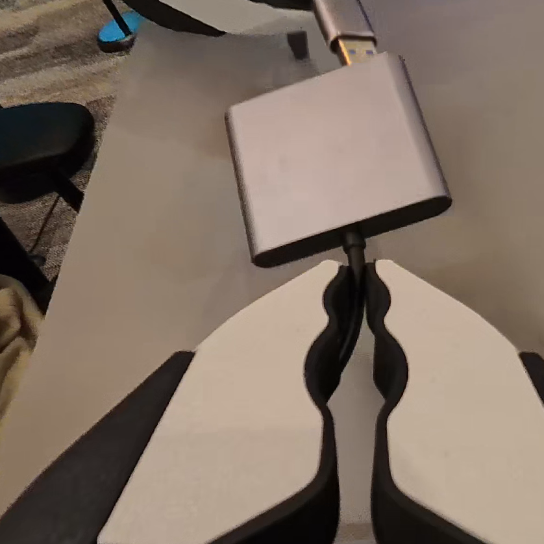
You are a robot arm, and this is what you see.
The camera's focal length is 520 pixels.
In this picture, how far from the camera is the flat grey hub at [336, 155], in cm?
around 15.0 centimeters
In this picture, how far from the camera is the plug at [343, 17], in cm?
around 17.0 centimeters
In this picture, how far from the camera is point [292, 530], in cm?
around 6.7 centimeters
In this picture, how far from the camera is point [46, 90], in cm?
around 220.0 centimeters
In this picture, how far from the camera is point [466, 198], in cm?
around 22.6 centimeters
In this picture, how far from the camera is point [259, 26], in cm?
around 20.4 centimeters
